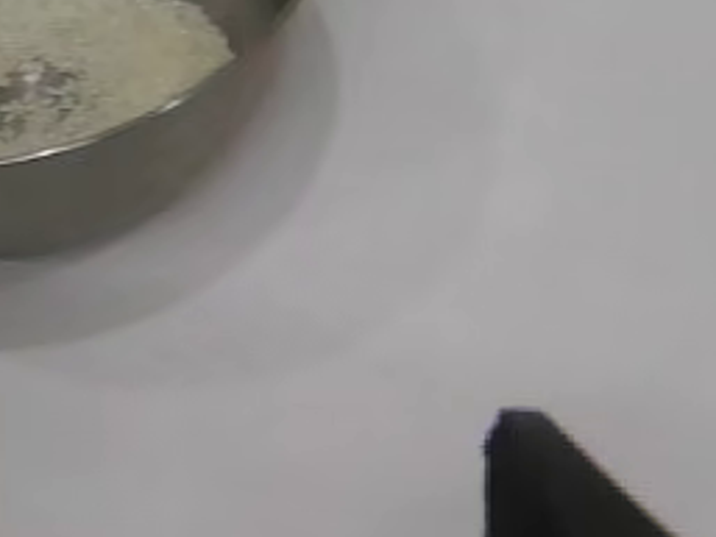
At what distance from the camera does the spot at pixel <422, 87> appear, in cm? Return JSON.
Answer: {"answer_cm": 48.4}
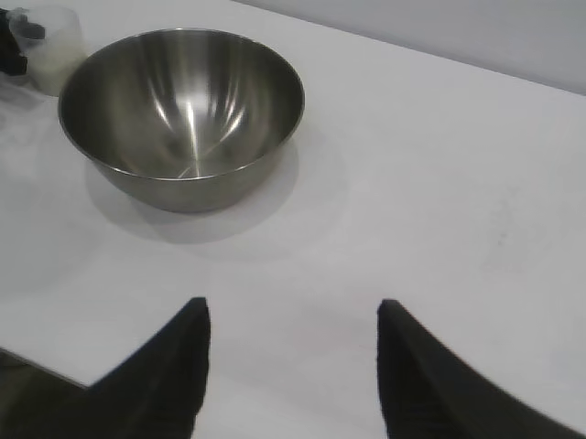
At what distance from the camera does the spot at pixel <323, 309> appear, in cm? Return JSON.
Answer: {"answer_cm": 38.2}
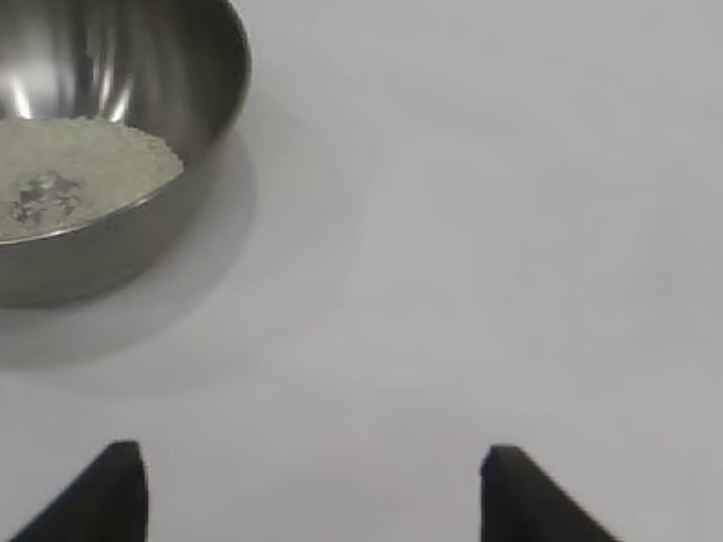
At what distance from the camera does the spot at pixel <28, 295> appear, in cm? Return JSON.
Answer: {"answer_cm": 39.2}
